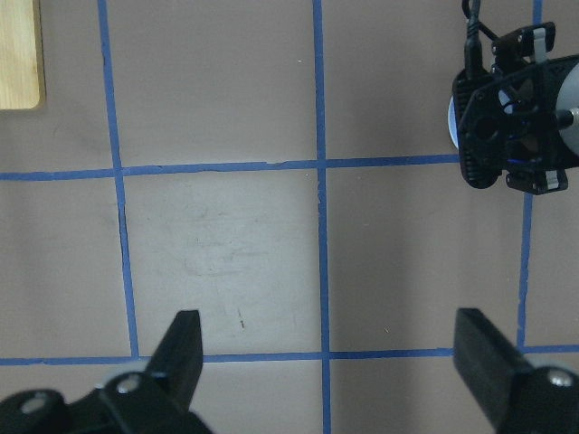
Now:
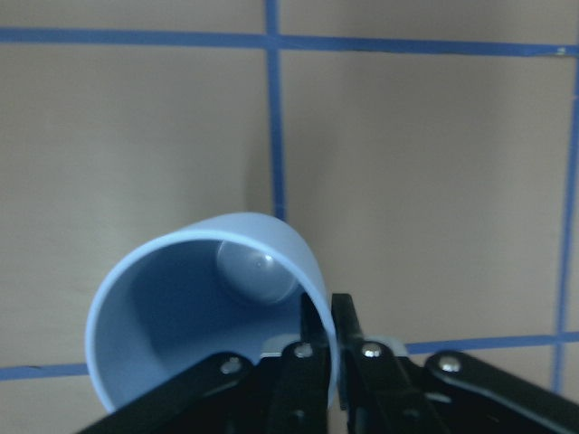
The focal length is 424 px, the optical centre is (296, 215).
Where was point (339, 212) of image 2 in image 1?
[358, 57]
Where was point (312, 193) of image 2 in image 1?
[339, 43]
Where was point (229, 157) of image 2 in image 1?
[283, 20]
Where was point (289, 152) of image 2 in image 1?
[322, 15]
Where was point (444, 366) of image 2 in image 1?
on the gripper
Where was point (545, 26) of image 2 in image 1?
out of view
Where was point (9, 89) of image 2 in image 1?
out of view
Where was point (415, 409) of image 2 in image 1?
on the gripper
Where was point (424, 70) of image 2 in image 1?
out of view
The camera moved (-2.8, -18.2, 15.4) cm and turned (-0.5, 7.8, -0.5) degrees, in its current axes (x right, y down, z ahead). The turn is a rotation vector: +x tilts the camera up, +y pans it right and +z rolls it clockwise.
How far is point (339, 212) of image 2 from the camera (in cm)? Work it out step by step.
In image 1: (358, 57)
Lens distortion: small
With the camera's turn undone = (358, 57) rotated by (0.5, -7.8, 0.5) degrees = (301, 55)
Shift in y = 55 − 212 = -157 px
Pixels from centre = 55 − 215 = -160 px
Depth = (focal length × move down − pixels from centre × move ahead) ÷ shift = (424 × (-18.2) − (-160) × 15.4) ÷ (-157) = (-7716.8 − (-2464)) ÷ (-157) = -5252.8 ÷ (-157) = 33.5 cm
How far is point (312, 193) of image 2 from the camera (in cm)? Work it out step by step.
In image 1: (339, 43)
Lens distortion: small
With the camera's turn undone = (339, 43) rotated by (0.5, -7.8, 0.5) degrees = (283, 40)
Shift in y = 40 − 193 = -153 px
Pixels from centre = 40 − 215 = -175 px
Depth = (focal length × move down − pixels from centre × move ahead) ÷ shift = (424 × (-18.2) − (-175) × 15.4) ÷ (-153) = (-7716.8 − (-2695)) ÷ (-153) = -5021.8 ÷ (-153) = 32.8 cm
